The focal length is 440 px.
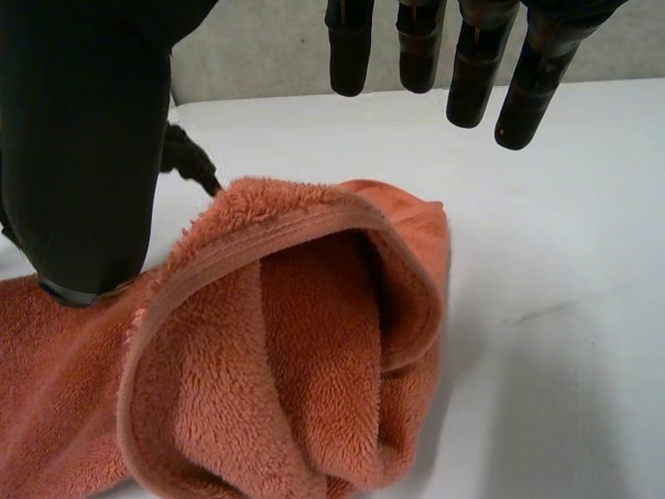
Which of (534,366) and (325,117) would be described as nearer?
(534,366)

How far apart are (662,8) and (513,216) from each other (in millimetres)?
425

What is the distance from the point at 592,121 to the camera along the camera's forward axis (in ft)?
1.647

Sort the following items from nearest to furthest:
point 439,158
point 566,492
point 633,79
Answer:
point 566,492 < point 439,158 < point 633,79

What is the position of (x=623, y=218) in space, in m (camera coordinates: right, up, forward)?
(0.233, 0.025, 0.343)

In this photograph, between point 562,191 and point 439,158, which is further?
point 439,158

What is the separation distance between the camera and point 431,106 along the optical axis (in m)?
0.653

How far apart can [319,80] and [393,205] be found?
513 mm

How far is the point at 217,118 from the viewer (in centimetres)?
82.2

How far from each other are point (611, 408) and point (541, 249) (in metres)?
0.138

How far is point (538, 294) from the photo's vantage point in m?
0.294

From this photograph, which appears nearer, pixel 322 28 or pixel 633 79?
pixel 633 79

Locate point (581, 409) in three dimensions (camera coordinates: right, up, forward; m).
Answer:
(0.129, -0.083, 0.224)

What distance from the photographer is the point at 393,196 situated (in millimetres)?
403

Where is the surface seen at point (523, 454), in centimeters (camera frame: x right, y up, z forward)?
(9.3, -10.0, 21.2)

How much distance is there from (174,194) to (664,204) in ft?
1.721

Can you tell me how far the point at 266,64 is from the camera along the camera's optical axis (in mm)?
841

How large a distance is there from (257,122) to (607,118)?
517 mm

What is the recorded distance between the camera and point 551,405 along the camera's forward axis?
0.229 meters

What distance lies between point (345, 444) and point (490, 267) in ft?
0.691

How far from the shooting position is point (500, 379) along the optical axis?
0.248m

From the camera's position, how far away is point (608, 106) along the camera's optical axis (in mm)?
533

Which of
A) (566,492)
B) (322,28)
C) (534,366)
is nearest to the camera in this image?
(566,492)
